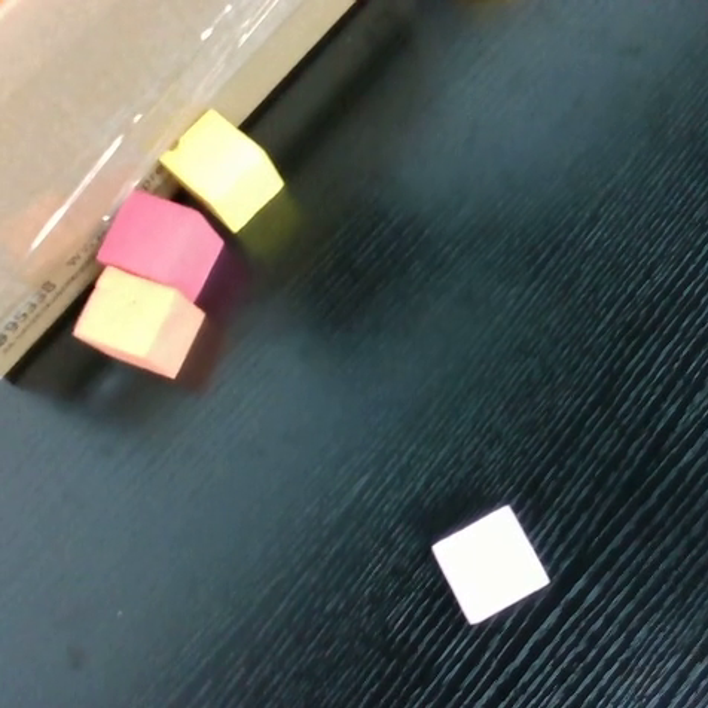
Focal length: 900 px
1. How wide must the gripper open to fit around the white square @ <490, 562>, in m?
Approx. 0.039 m
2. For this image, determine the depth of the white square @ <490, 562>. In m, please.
Approx. 0.384 m
